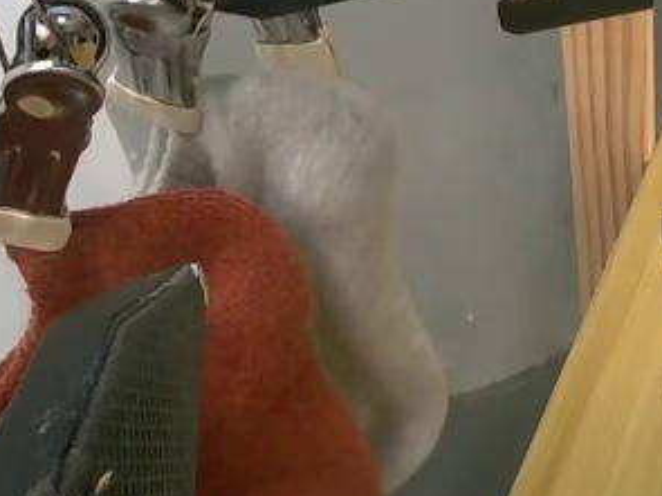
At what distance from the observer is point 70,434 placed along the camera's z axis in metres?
0.071

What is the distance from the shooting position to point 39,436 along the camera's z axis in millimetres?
71

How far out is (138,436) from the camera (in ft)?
0.263

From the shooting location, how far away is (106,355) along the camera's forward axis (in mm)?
80

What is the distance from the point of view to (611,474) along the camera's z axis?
318 millimetres

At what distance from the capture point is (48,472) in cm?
6.8

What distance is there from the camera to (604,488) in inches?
12.39

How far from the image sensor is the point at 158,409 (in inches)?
3.40

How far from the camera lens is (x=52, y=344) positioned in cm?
8.2
